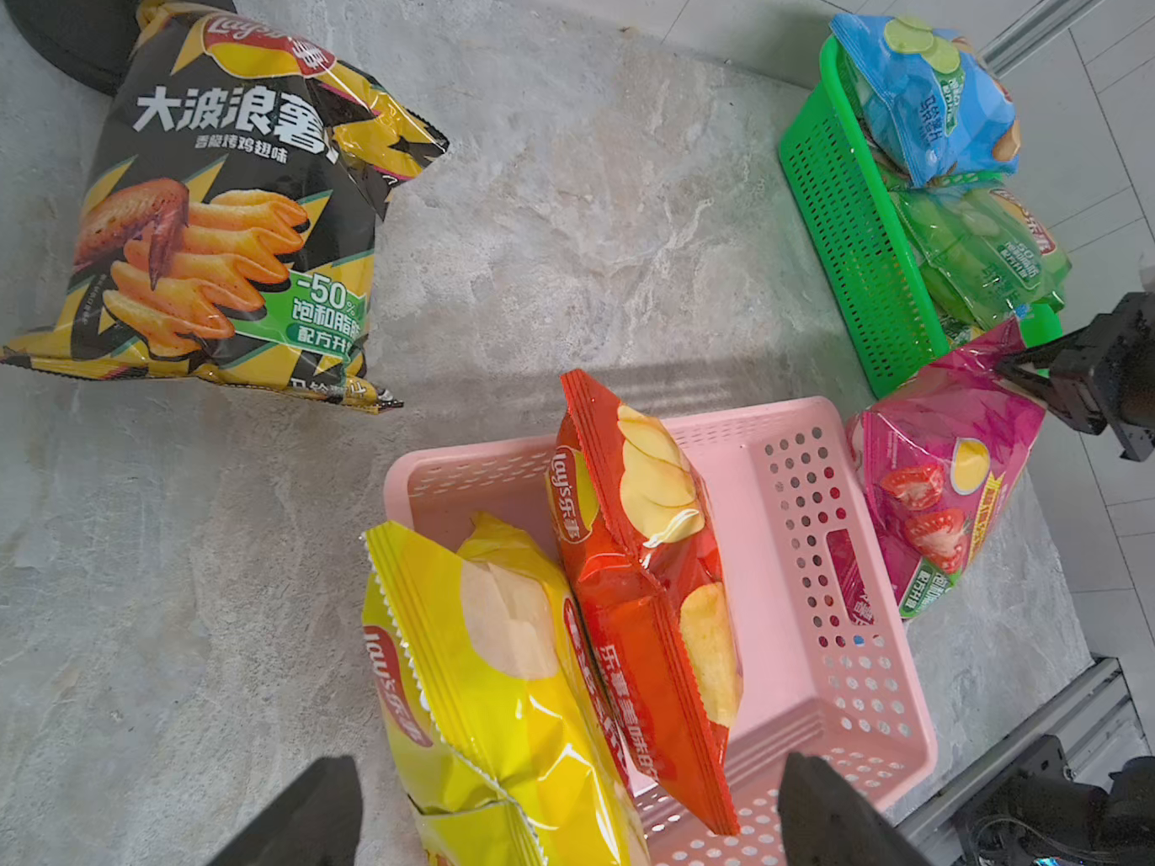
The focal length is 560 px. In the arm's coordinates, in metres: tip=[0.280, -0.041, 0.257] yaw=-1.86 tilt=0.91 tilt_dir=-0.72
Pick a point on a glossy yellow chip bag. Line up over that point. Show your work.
Glossy yellow chip bag: at (503, 736)
Going straight down, the gripper lands at: (445, 731)
Error right in the image ≈ 0.015 m
Error up in the image ≈ -0.002 m
Image right, in the arm's axes = (cos(yaw), sin(yaw)) = (cos(-1.86), sin(-1.86)) = (-0.285, -0.958)
Image up, in the arm's axes = (-sin(yaw), cos(yaw)) = (0.958, -0.285)
Move = error right × image right + error up × image up = 0.015 × (-0.285, -0.958) + (-0.002) × (0.958, -0.285) = (-0.006, -0.014) m
Goal = tip + move = (0.280, -0.041) + (-0.006, -0.014) = (0.274, -0.055) m
Length of the move = √((-0.006)² + (-0.014)²) = 0.015 m
Lined up already (within 0.02 m)? 0.015 < 0.02, so yes
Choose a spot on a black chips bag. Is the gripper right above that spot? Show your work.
Black chips bag: at (256, 147)
Going straight down, the gripper lands at: (445, 731)
Error right in the image ≈ -0.081 m
Error up in the image ≈ 0.227 m
Image right, in the arm's axes = (cos(yaw), sin(yaw)) = (cos(-1.86), sin(-1.86)) = (-0.285, -0.958)
Image up, in the arm's axes = (-sin(yaw), cos(yaw)) = (0.958, -0.285)
Move = error right × image right + error up × image up = -0.081 × (-0.285, -0.958) + 0.227 × (0.958, -0.285) = (0.241, 0.013) m
Goal = tip + move = (0.280, -0.041) + (0.241, 0.013) = (0.521, -0.028) m
Length of the move = √(0.241² + 0.013²) = 0.241 m
Lined up (within 0.02 m)? 0.241 ≥ 0.02, so no
